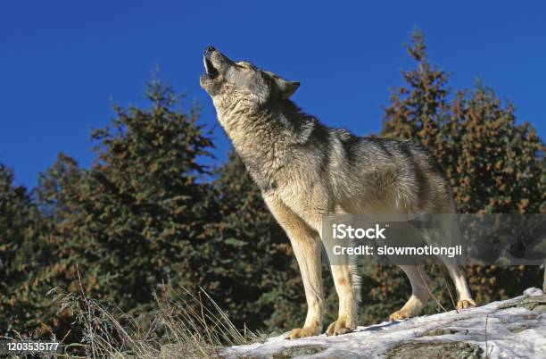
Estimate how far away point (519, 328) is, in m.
4.332
